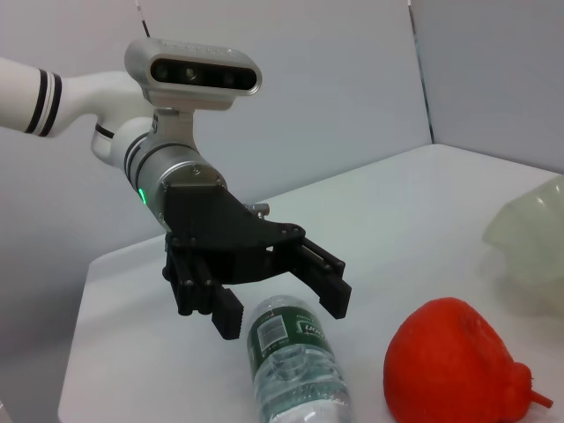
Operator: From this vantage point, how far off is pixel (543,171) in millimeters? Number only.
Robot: 678
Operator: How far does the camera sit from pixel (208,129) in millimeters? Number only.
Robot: 832
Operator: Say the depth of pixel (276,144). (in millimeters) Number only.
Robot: 864
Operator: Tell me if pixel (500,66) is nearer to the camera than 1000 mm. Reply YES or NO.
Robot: YES
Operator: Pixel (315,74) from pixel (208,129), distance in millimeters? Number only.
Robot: 188
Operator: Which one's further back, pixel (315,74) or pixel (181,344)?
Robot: pixel (315,74)
